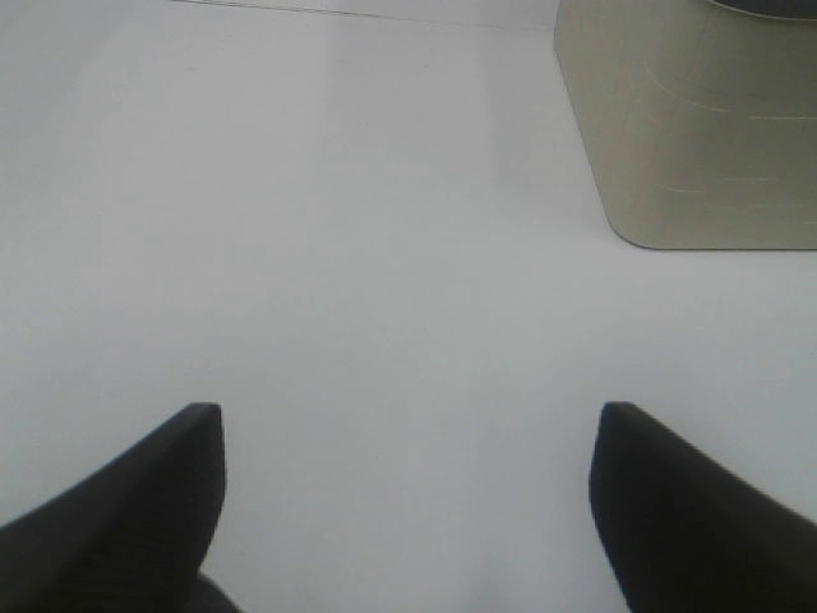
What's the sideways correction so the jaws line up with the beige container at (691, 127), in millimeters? right 171
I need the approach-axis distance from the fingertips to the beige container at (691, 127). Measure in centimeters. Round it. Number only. 28
